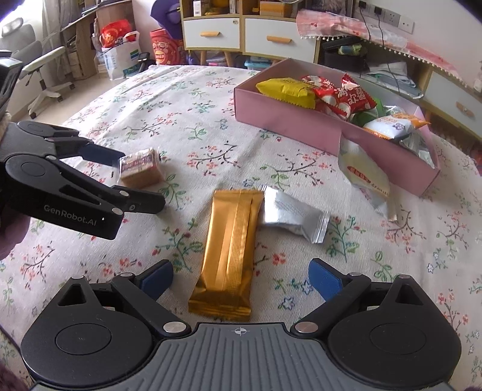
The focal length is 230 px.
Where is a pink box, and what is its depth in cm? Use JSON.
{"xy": [317, 129], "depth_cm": 22.0}
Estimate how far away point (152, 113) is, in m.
0.291
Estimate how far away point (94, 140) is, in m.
0.256
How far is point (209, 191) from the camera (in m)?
0.192
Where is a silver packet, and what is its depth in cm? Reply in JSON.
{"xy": [282, 210], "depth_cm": 17.2}
